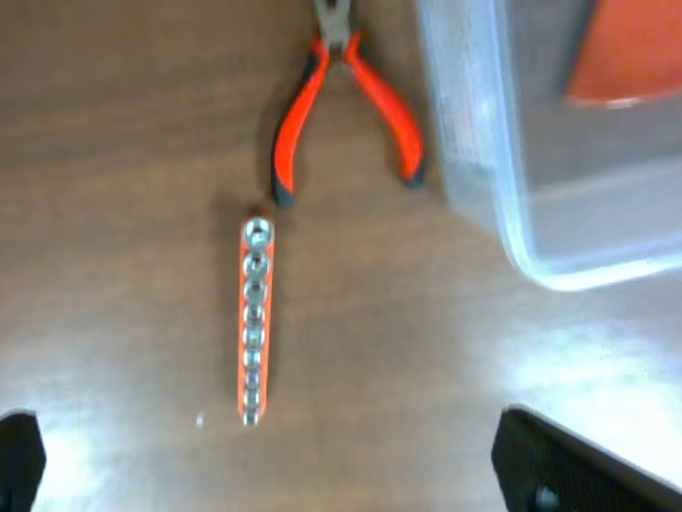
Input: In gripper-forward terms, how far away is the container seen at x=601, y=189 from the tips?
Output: 18.1 cm along the approach axis.
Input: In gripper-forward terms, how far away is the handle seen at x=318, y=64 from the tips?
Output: 18.5 cm along the approach axis.
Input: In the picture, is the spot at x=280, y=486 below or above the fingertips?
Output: The spot at x=280, y=486 appears below the fingertips in the picture.
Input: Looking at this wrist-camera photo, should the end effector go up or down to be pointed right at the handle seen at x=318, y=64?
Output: Should be up.
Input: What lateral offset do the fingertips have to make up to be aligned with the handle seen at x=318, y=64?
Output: About 2.3 cm right, I think.
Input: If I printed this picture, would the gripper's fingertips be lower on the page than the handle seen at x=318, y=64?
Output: Yes.
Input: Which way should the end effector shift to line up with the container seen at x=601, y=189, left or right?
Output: Going by the photo, right.
